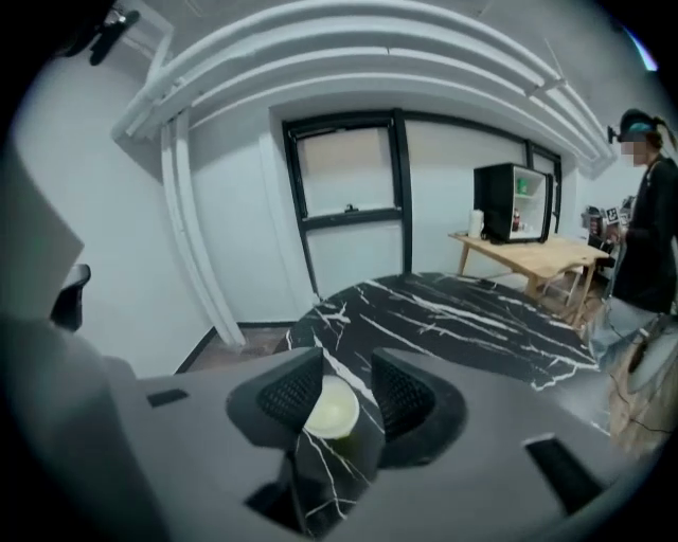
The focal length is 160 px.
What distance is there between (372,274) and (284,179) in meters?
1.121

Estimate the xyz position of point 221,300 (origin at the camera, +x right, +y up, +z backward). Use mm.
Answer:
(-976, -244, -1074)

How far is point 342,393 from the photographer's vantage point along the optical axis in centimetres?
17.0

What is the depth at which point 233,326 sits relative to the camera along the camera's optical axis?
1165 millimetres

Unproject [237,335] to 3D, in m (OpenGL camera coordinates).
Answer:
(-0.945, -0.579, -1.197)

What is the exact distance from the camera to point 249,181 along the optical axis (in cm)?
93.4

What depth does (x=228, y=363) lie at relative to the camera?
3.413ft

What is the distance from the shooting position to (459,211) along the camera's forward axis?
126.8 cm

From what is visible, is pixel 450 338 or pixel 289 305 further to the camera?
pixel 289 305

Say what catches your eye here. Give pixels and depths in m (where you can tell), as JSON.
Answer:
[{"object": "cup", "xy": [331, 408], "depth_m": 0.162}, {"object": "wooden desk", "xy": [531, 253]}]

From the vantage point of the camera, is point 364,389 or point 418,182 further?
point 418,182

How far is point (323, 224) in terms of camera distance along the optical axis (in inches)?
52.06

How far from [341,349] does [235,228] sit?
119.8 centimetres

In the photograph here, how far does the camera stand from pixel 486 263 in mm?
1457

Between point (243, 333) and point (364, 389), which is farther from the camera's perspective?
point (243, 333)

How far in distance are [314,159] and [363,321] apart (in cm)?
132.5

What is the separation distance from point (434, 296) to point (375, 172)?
1.170 meters

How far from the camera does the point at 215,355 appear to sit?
3.656 ft
